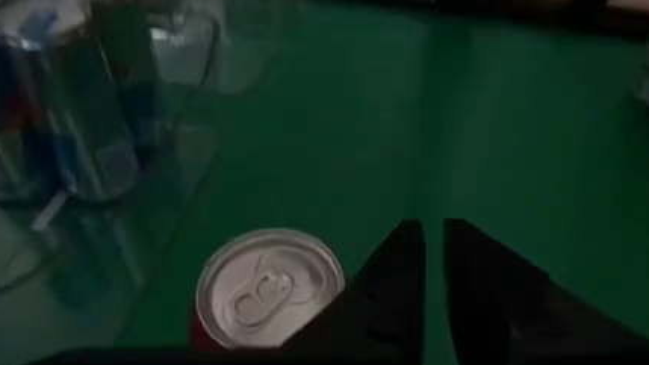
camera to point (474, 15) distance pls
618 millimetres.
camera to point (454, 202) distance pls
386 millimetres.
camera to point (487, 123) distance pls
458 millimetres.
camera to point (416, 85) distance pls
499 millimetres.
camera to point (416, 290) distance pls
72 millimetres.
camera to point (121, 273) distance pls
339 millimetres.
